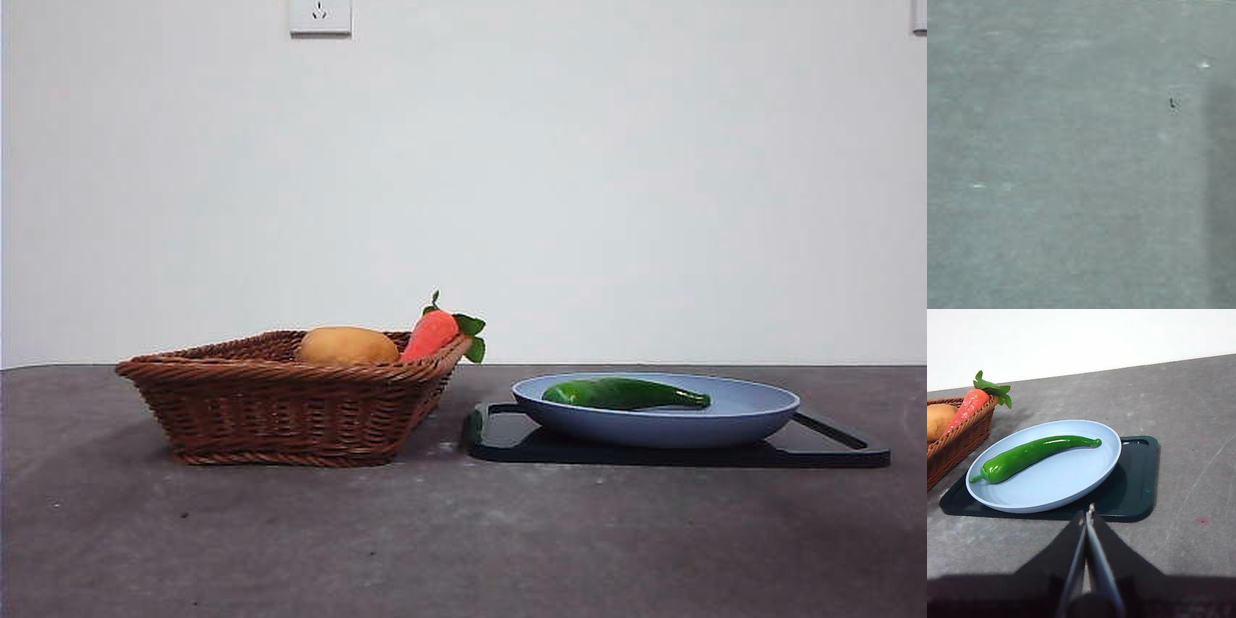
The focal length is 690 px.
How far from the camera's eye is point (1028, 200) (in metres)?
0.390

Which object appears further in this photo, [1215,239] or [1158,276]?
[1215,239]

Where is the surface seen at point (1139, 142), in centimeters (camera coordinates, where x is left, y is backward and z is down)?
(-3.7, -44.8, -0.8)

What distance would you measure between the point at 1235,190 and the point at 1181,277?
89mm

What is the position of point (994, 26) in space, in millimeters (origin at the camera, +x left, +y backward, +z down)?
(74, -644, -111)

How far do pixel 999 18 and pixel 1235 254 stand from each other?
394mm

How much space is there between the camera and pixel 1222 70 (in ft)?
1.827

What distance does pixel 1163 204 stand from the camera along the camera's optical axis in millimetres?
383

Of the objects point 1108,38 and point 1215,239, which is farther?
point 1108,38

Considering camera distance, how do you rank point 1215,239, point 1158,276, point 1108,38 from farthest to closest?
point 1108,38 → point 1215,239 → point 1158,276

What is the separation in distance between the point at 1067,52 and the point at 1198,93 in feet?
0.417

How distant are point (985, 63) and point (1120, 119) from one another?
0.141m

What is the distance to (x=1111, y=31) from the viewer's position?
639 mm

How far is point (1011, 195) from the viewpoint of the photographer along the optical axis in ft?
1.295

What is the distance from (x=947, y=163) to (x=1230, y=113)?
0.195 meters

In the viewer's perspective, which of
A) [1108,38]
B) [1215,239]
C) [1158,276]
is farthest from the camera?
[1108,38]

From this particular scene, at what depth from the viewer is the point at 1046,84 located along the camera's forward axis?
0.531m

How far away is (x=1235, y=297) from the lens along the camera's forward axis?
0.311 meters

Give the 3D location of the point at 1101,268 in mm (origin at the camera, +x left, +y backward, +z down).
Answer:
(-9, -335, 55)

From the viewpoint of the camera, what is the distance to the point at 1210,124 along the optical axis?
47.2cm

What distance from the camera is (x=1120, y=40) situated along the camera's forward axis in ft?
2.029

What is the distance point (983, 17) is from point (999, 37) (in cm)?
5.5
